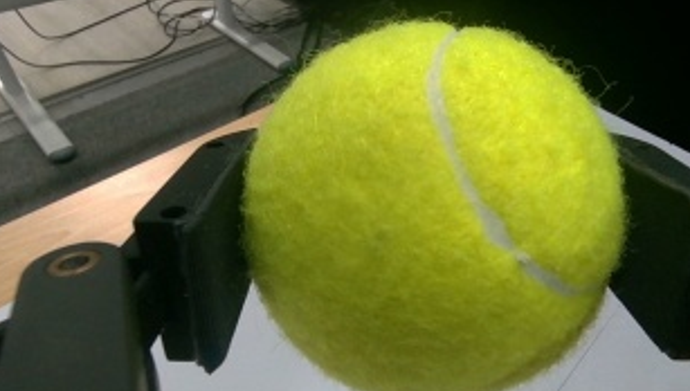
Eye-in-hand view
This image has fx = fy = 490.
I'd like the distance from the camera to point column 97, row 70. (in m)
Somewhere near 1.821m.
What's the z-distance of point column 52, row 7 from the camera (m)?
Somewhere near 2.145m.
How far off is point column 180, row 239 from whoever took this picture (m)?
It's 0.075m away.
